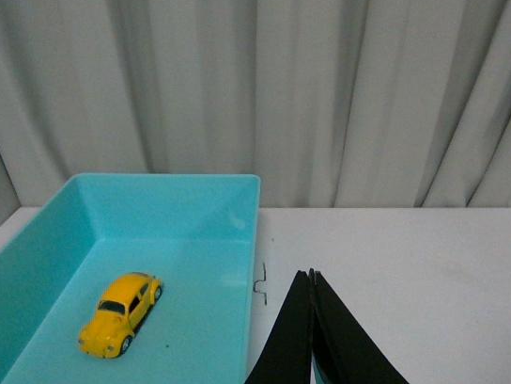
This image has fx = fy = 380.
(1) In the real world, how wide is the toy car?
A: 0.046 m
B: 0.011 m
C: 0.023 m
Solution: A
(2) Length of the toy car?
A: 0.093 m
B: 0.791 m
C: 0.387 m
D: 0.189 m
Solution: A
